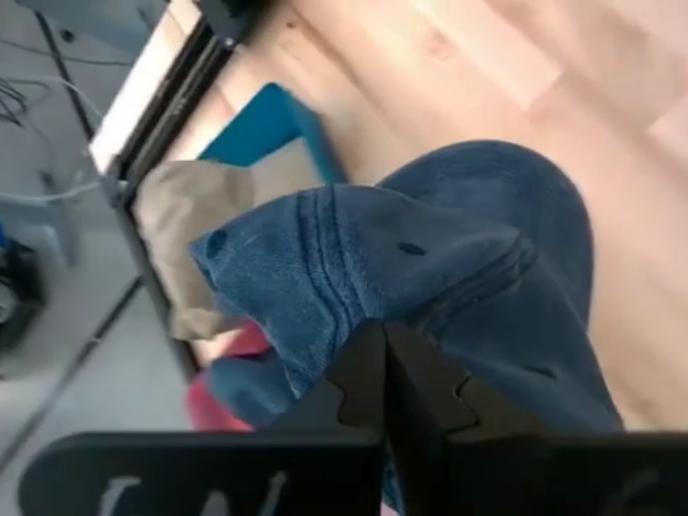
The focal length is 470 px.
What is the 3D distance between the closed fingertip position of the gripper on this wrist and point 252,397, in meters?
0.37

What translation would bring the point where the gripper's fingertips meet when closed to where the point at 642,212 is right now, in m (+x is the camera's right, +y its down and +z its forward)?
(0.213, -0.054, 0.234)

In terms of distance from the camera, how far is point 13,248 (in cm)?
304.4

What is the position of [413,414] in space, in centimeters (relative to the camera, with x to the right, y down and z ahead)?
(1.1, 2.5, 7.4)

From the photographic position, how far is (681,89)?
33.5 cm

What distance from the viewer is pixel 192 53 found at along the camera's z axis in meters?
0.65

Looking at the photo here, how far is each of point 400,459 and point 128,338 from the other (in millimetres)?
2504

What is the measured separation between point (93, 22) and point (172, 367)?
1711 mm

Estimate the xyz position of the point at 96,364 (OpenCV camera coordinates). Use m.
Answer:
(-1.327, 0.573, 2.457)

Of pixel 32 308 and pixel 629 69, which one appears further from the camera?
pixel 32 308

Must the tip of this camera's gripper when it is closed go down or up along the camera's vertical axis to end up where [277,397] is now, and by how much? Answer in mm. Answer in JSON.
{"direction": "down", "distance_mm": 113}

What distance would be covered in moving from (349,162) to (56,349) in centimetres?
289.6

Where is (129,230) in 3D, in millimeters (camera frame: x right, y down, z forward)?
(-336, -44, 721)

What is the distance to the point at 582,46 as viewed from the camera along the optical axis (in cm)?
37.5

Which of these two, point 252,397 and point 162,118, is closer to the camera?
point 252,397

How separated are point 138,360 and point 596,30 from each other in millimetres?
2329

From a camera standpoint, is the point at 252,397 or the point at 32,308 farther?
the point at 32,308

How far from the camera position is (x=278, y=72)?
0.57m

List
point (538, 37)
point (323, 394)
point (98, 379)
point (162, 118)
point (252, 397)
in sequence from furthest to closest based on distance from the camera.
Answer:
point (98, 379) → point (162, 118) → point (252, 397) → point (538, 37) → point (323, 394)

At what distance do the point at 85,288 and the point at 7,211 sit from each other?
2.196 ft

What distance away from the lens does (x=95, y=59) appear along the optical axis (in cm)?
271.3

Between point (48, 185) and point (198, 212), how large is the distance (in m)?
3.11

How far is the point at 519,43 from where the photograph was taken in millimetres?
404

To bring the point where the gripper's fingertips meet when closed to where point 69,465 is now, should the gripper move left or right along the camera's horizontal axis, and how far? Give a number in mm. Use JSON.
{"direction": "left", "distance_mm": 30}

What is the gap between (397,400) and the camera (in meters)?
0.08

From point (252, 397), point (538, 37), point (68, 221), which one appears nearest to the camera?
point (538, 37)

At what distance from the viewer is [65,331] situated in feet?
8.79
